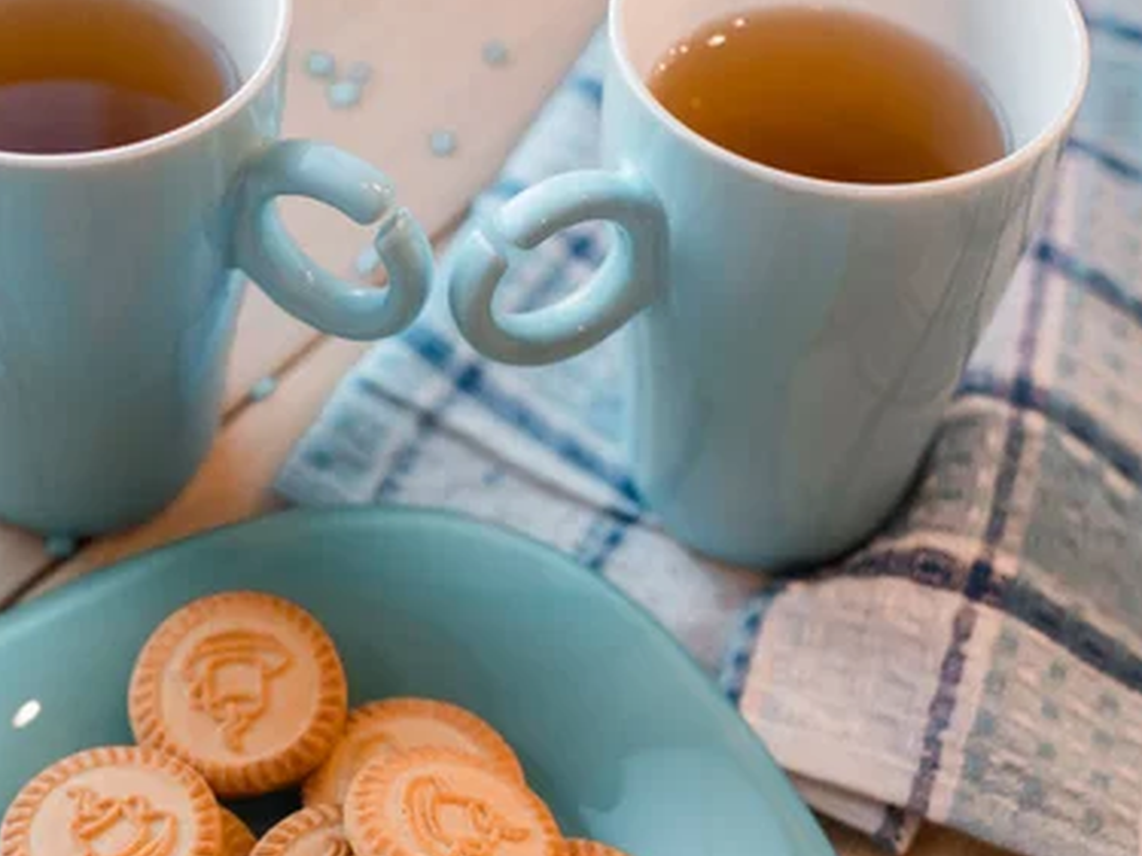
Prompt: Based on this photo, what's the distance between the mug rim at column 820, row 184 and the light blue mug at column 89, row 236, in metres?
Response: 0.129 m

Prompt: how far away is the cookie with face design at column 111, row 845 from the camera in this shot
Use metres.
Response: 0.546 m

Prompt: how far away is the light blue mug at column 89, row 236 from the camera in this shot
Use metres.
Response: 0.542 m

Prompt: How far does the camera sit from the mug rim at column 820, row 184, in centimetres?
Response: 53.6 cm

